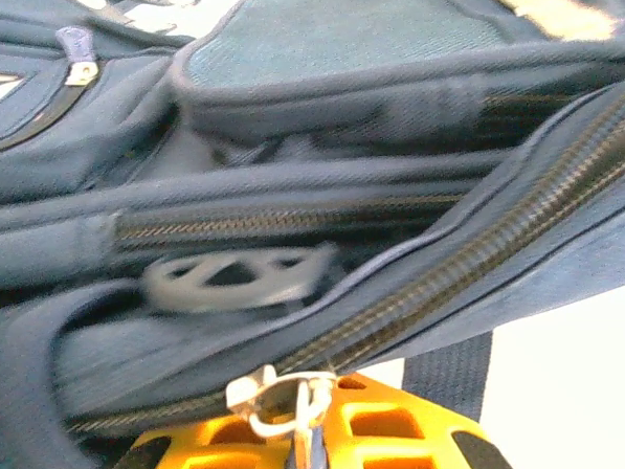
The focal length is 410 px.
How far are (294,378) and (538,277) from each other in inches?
1.69

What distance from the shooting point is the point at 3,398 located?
64mm

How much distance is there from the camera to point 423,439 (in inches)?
2.41

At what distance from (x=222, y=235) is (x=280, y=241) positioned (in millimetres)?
11

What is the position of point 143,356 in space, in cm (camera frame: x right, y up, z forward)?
(-2.8, -2.0, 6.6)

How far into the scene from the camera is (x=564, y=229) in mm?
65

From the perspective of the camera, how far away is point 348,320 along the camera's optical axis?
65 mm

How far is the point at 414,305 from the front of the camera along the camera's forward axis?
6.5 centimetres

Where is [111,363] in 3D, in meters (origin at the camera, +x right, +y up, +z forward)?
(-0.033, -0.021, 0.066)

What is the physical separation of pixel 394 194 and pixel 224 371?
0.046m

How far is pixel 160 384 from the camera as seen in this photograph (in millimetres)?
64

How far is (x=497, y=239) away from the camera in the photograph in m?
0.065

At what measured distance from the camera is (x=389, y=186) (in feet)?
0.271

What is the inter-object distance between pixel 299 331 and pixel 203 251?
1.10 inches

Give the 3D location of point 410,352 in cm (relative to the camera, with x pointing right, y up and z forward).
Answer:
(1.7, -2.0, 6.9)

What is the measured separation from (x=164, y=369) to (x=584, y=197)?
71mm

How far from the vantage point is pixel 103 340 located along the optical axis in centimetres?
6.7

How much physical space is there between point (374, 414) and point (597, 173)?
0.054 meters
